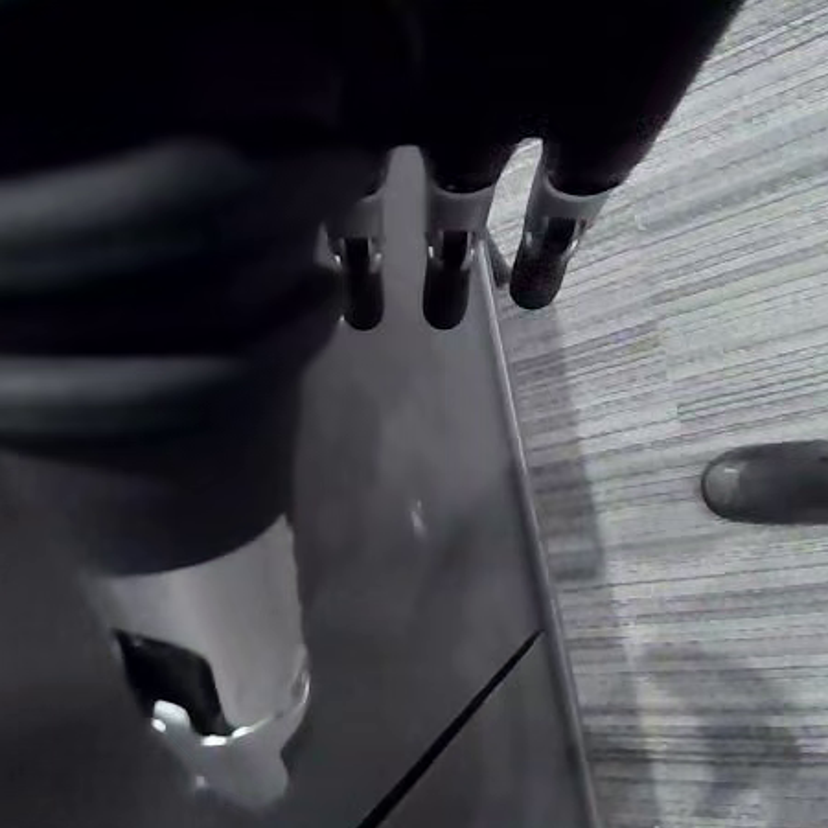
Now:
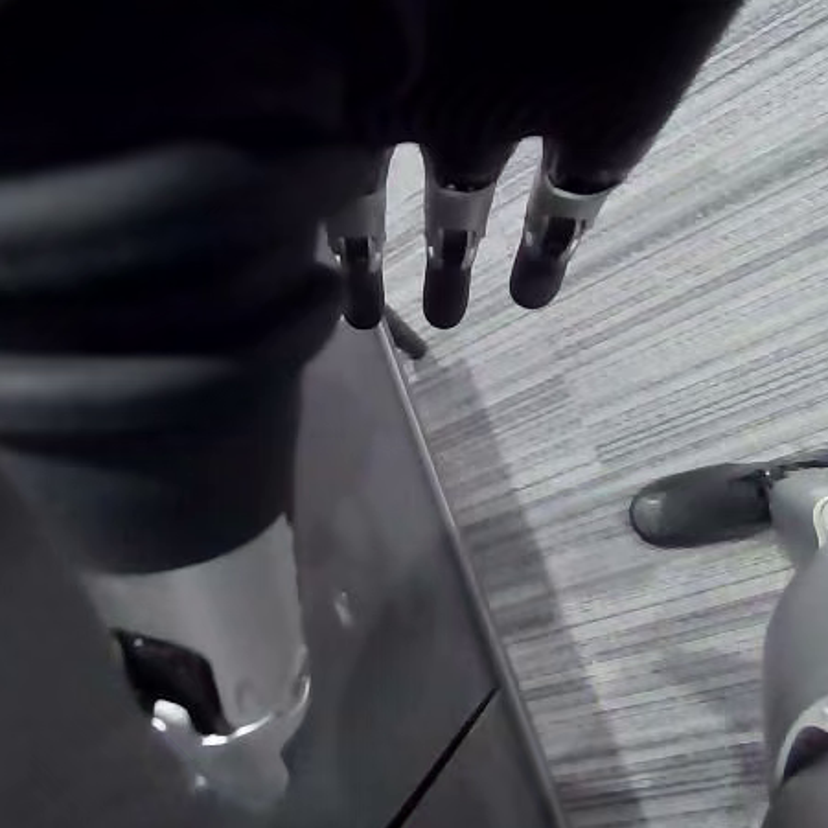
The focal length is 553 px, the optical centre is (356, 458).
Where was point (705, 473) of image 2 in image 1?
[793, 448]
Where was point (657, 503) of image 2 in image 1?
[734, 472]
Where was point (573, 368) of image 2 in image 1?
[669, 316]
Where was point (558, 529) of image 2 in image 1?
[618, 485]
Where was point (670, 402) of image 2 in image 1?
[771, 366]
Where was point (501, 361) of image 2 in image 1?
[590, 298]
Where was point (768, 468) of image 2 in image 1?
out of view
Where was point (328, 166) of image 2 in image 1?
on the gripper
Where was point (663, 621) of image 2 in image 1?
[713, 593]
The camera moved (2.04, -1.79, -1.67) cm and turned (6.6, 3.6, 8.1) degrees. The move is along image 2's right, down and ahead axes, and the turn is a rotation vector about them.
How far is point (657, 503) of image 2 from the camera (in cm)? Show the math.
Same point in image 1: (734, 472)
Lens distortion: small
Without the rotation = (734, 472) rotated by (-6.6, -3.6, -8.1) degrees = (689, 485)
Shift in x = 689 - 657 = 32 px
Pixels from centre = 689 - 356 = 333 px
Depth = (focal length × move right - pixels from centre × move ahead) / shift = (553 × 2.04 - 333 × (-1.67)) / 32 = (1128.12 - (-556.11)) / 32 = 1684.23 / 32 = 52.6 cm
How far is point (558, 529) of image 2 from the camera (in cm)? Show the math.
Same point in image 1: (618, 485)
Lens distortion: small
Without the rotation = (618, 485) rotated by (-6.6, -3.6, -8.1) degrees = (584, 513)
Shift in x = 584 - 558 = 26 px
Pixels from centre = 584 - 356 = 228 px
Depth = (focal length × move right - pixels from centre × move ahead) / shift = (553 × 2.04 - 228 × (-1.67)) / 26 = (1128.12 - (-380.76)) / 26 = 1508.88 / 26 = 58.0 cm
